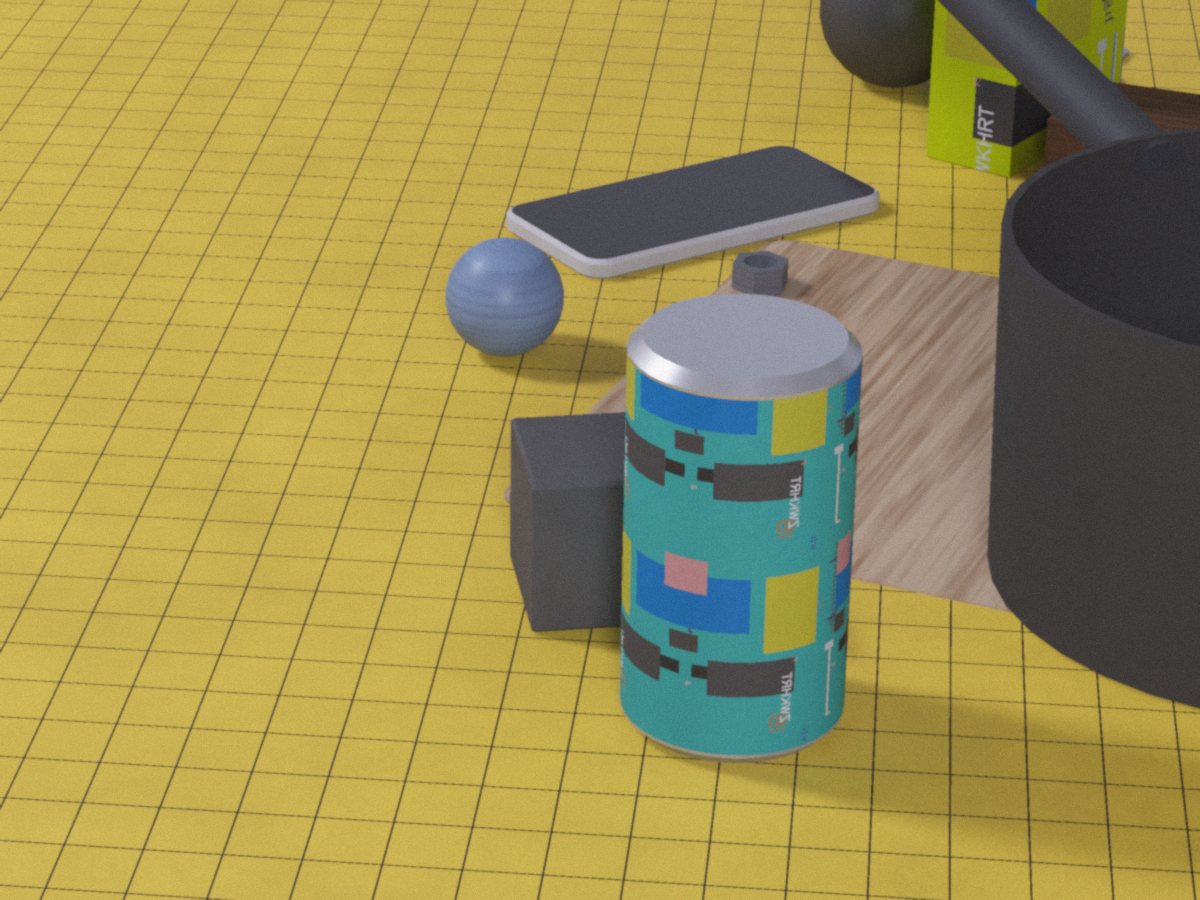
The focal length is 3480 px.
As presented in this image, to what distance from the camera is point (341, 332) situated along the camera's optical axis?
127.3 cm

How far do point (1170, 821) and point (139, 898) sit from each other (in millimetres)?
287

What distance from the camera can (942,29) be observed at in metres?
1.416

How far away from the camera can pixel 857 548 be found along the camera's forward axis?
1.122 meters

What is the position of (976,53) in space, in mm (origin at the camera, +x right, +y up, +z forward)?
(153, 161, 1410)

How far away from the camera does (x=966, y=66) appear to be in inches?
55.73

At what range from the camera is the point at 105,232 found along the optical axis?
1.356 m

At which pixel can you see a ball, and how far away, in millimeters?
(504, 297), 1229 millimeters

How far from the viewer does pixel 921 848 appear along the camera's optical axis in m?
0.961

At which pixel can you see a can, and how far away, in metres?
(738, 525), 0.963 metres

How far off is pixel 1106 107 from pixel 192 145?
44.3 centimetres

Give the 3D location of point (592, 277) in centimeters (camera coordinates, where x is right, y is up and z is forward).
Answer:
(-0.3, 6.5, 132.1)

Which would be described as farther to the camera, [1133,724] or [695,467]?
[1133,724]

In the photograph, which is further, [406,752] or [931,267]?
[931,267]

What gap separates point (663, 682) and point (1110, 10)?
56.2cm

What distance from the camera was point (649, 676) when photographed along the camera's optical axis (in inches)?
39.26

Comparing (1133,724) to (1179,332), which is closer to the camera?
(1133,724)

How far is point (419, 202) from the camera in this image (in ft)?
4.558

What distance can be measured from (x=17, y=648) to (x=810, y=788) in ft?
0.815
